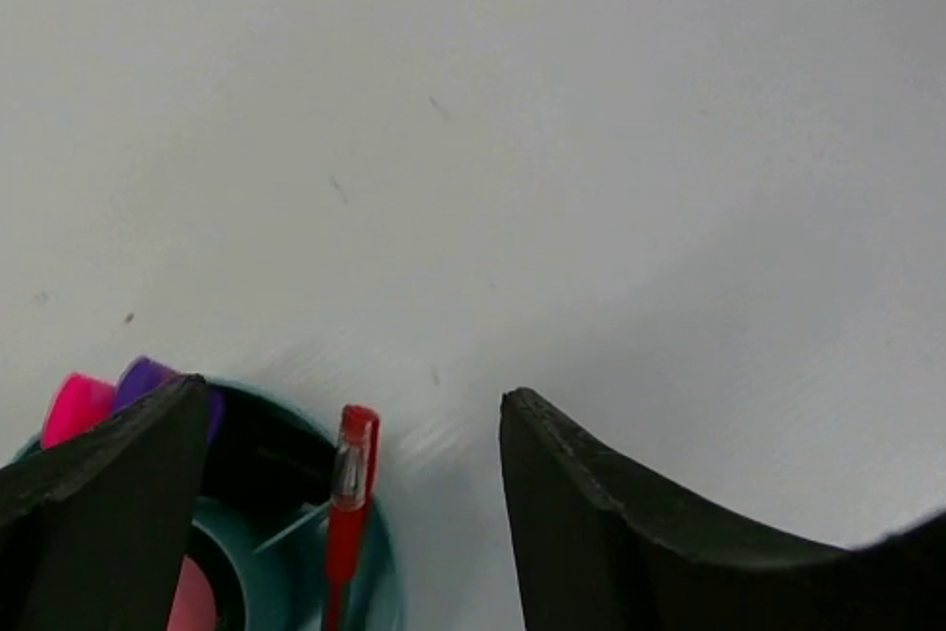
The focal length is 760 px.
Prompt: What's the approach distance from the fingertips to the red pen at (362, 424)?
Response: 3.4 centimetres

